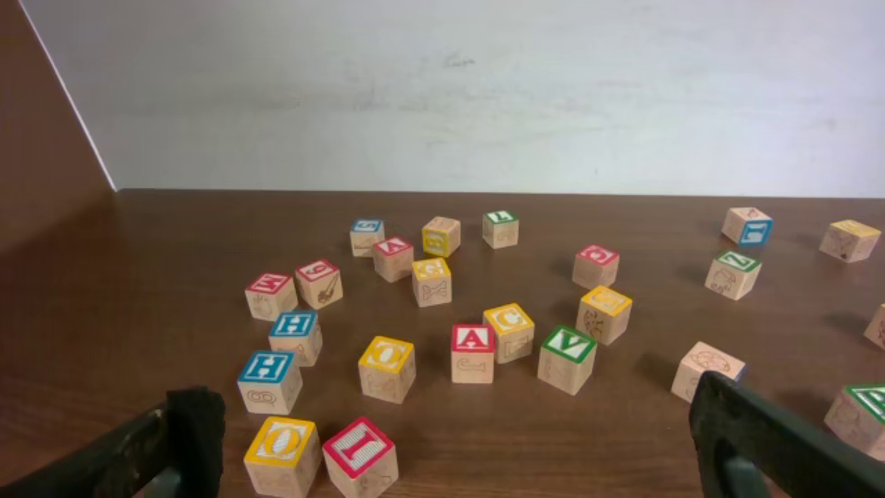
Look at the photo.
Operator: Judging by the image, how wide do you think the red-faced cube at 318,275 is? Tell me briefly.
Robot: My estimate is 0.038 m.
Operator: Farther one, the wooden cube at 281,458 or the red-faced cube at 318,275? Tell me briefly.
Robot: The red-faced cube is farther.
